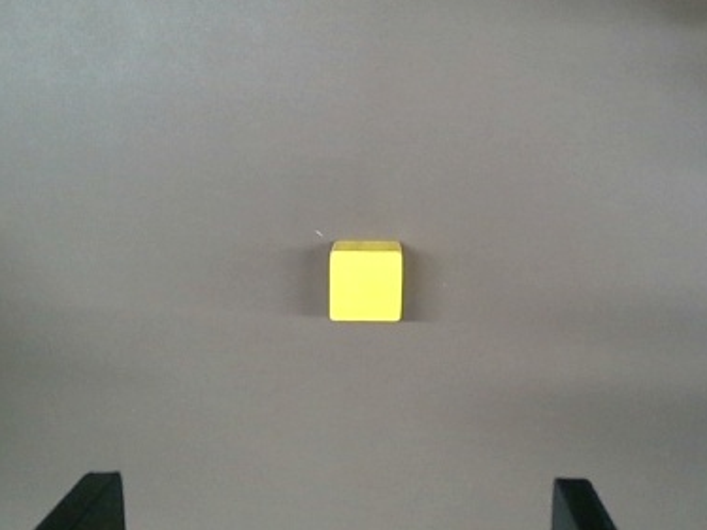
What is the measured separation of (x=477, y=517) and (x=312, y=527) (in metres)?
0.13

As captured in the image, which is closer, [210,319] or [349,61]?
[349,61]

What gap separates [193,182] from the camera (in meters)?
0.55

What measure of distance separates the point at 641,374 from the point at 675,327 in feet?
0.15

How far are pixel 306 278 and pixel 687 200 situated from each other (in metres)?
0.29

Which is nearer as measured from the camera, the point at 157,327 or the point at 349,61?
the point at 349,61

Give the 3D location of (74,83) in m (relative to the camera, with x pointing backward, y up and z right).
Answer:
(-0.544, 0.135, -0.206)

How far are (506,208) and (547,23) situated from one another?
13.7 centimetres

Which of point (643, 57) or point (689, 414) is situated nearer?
point (643, 57)

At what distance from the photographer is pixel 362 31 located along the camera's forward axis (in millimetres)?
521

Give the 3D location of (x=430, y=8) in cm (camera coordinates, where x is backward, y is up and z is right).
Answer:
(-51.4, 18.5, 5.6)

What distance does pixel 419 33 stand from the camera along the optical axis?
518 mm

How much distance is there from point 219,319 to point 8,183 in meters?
0.19

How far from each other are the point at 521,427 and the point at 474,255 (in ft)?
0.47

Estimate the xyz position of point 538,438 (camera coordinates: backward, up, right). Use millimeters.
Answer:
(-571, -136, 145)

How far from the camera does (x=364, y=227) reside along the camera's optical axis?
0.55m

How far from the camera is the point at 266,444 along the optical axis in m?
0.59

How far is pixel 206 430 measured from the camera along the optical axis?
0.59 meters

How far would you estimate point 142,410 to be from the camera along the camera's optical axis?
591mm

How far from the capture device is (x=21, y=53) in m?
0.54

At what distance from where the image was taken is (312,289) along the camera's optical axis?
0.56m
